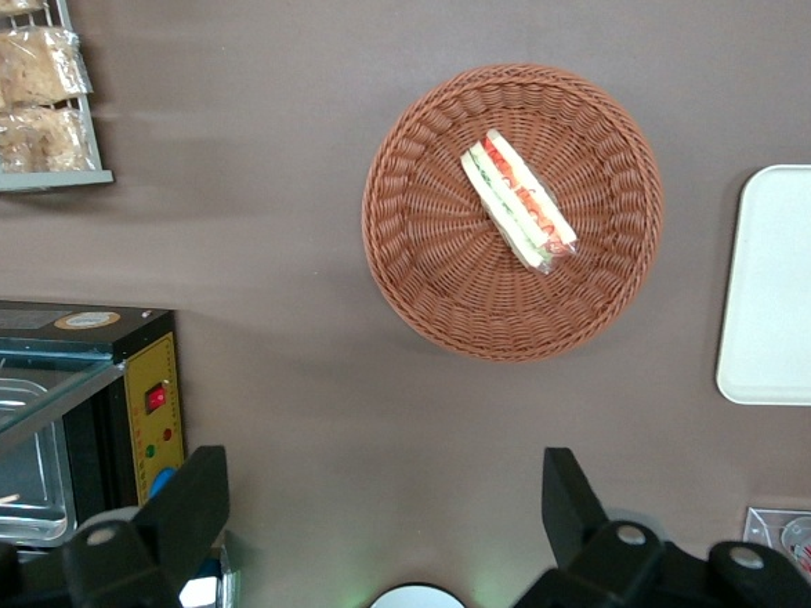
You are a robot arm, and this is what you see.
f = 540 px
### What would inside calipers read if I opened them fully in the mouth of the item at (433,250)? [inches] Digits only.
10.8

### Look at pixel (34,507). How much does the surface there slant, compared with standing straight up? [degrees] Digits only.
85

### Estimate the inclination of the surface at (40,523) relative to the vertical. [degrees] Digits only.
69

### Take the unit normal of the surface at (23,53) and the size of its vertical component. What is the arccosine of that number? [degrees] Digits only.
7

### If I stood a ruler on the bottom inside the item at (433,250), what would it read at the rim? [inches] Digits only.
1.8

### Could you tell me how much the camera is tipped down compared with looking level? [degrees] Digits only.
73

